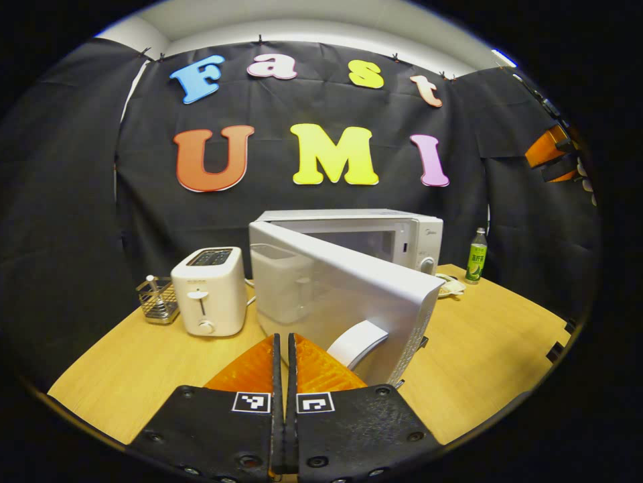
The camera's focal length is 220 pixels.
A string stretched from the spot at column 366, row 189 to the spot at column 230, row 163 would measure 51.1cm.
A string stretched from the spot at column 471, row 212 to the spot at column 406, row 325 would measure 103.6cm.
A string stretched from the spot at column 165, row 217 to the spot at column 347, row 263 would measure 72.7cm.
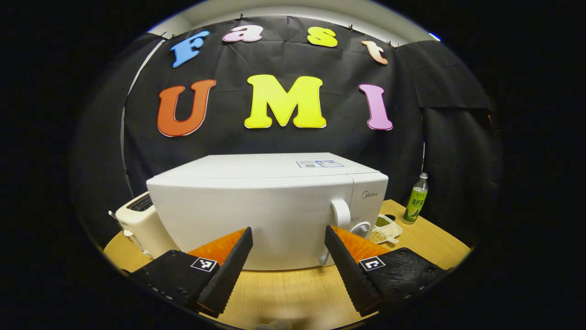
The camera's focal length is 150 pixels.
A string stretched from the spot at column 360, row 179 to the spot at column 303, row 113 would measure 45.8cm.
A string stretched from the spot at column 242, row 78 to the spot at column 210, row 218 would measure 60.3cm.
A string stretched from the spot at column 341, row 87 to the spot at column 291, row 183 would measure 62.8cm.
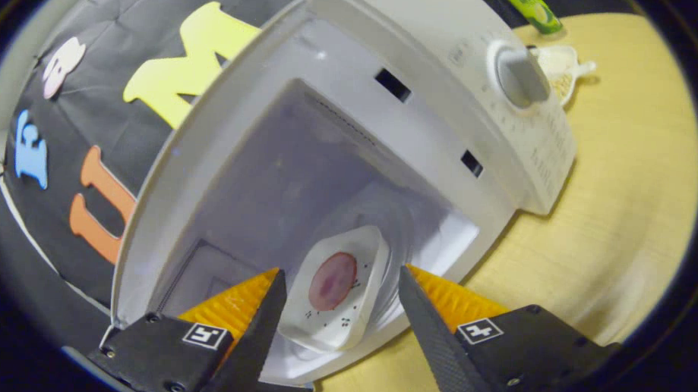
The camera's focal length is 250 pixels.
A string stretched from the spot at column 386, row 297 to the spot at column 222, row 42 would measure 61.2cm.
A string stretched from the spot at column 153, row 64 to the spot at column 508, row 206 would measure 71.7cm.
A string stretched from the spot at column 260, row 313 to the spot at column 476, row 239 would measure 16.4cm.
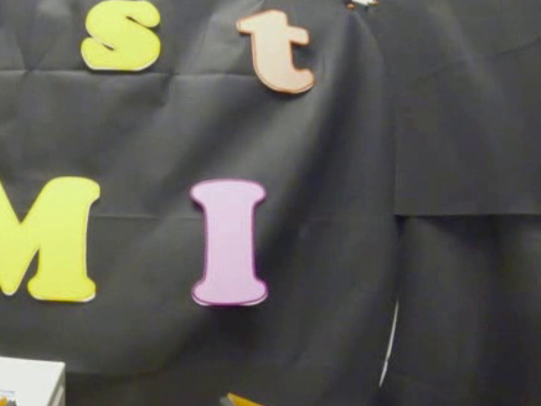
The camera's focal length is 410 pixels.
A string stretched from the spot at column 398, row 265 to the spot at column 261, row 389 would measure 49.9cm.
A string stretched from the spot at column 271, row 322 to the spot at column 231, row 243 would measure 22.8cm.
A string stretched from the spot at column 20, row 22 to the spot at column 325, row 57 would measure 79.7cm.
